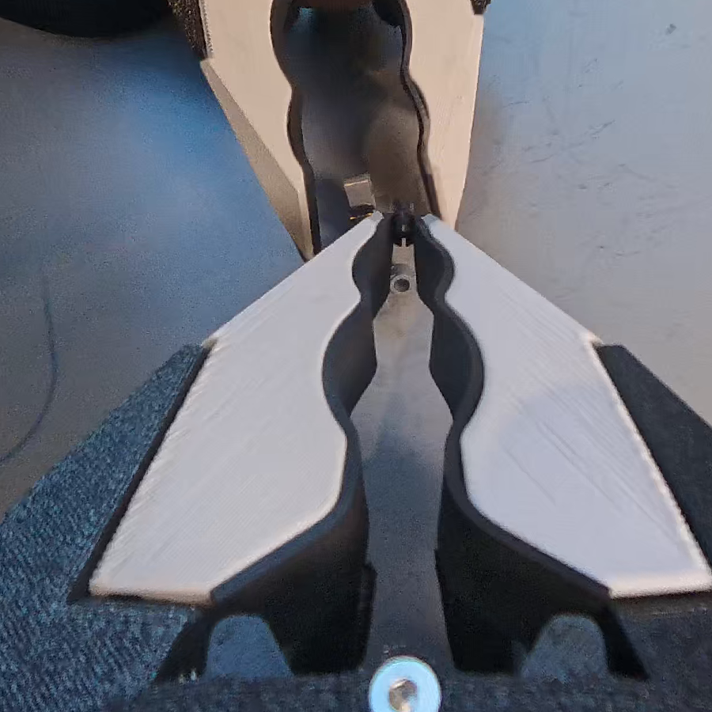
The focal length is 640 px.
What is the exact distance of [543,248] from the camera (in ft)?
0.63

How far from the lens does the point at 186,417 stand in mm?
86

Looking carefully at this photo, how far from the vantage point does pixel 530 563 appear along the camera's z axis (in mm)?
68

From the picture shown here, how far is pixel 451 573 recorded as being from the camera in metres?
0.08

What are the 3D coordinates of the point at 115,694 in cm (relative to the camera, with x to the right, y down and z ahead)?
(-2.0, 2.9, 6.1)

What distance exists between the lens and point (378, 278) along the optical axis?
122 millimetres

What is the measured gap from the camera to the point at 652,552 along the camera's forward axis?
67 millimetres

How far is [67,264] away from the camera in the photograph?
23.7cm

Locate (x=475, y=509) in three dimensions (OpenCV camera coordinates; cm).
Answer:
(1.4, 1.7, 7.3)

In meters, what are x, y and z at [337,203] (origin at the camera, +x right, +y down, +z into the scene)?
(-0.006, -0.055, 0.221)

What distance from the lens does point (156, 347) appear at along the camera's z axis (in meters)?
0.21

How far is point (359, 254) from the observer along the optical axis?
0.12m
